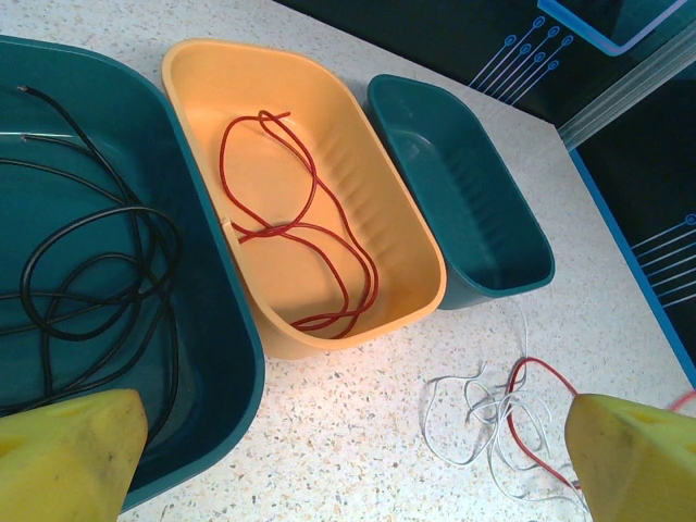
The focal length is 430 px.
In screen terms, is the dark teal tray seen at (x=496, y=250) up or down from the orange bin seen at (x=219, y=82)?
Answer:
down
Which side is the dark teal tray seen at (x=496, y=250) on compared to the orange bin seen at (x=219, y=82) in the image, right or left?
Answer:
right
